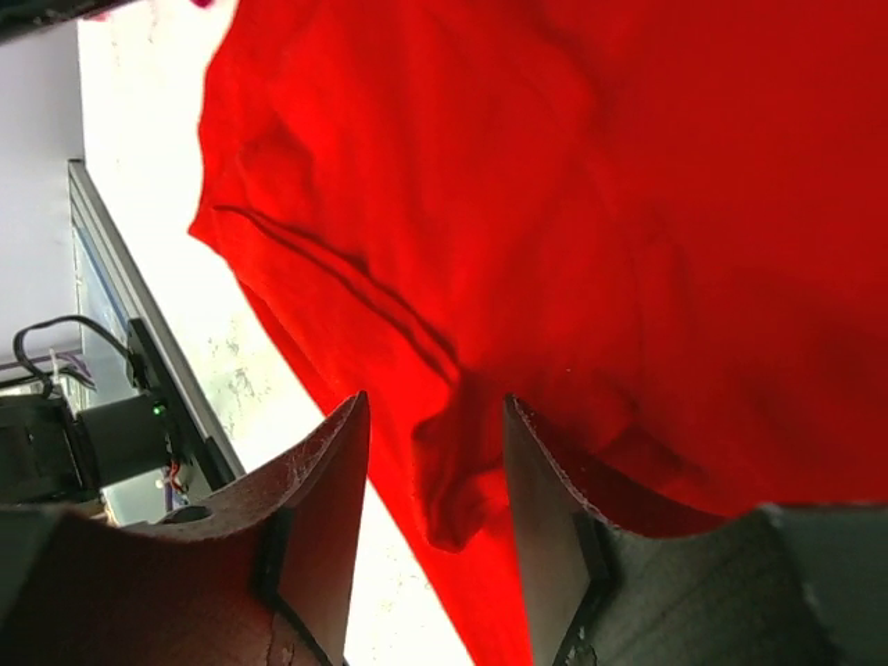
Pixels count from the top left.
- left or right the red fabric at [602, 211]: right
